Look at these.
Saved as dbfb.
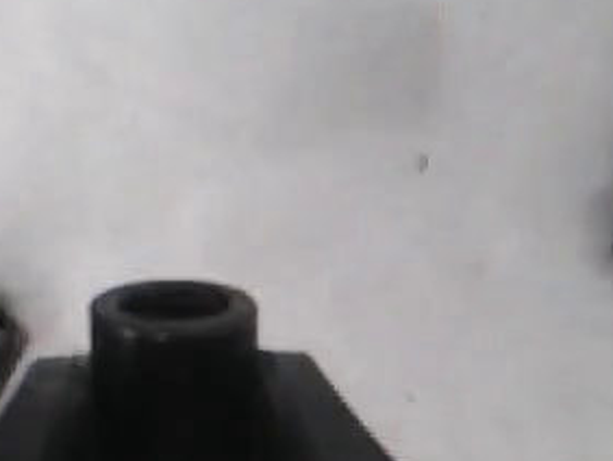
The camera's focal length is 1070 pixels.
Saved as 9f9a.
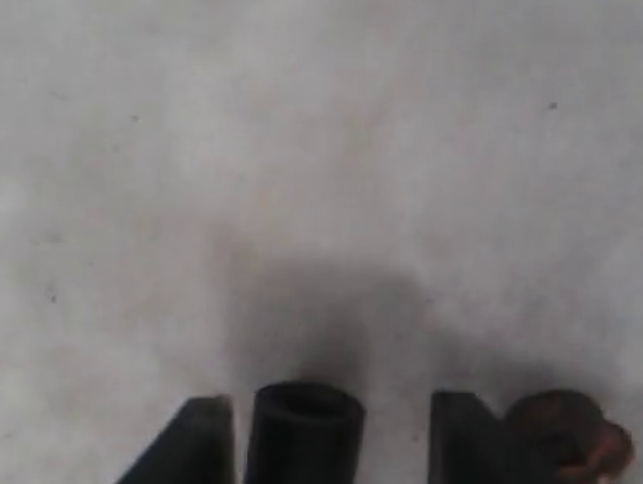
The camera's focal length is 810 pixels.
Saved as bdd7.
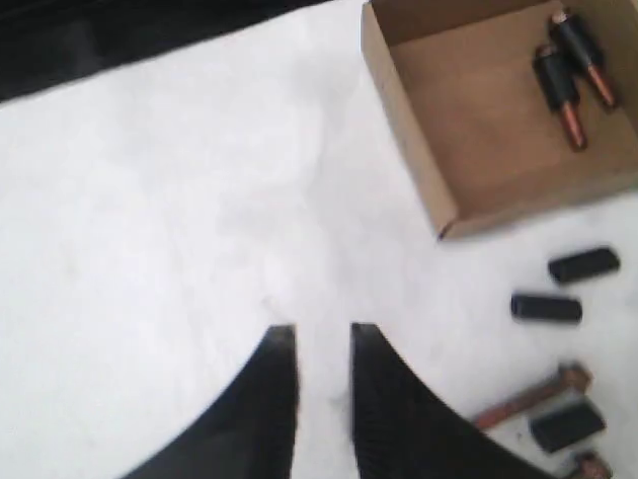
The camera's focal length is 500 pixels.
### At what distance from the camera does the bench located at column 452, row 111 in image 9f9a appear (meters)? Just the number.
0.14

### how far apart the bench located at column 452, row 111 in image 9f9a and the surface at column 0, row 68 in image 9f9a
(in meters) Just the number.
0.08

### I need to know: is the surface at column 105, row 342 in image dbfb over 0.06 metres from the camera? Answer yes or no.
Yes.

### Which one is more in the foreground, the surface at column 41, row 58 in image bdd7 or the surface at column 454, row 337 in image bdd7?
surface at column 454, row 337 in image bdd7

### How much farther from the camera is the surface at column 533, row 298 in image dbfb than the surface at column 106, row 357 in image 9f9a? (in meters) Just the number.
0.08

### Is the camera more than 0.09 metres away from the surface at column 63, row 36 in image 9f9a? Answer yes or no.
Yes.

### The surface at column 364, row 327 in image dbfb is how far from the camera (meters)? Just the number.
0.23

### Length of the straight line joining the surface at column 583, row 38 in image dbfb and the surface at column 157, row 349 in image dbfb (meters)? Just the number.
0.15

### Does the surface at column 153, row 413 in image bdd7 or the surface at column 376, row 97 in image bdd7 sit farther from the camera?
surface at column 376, row 97 in image bdd7

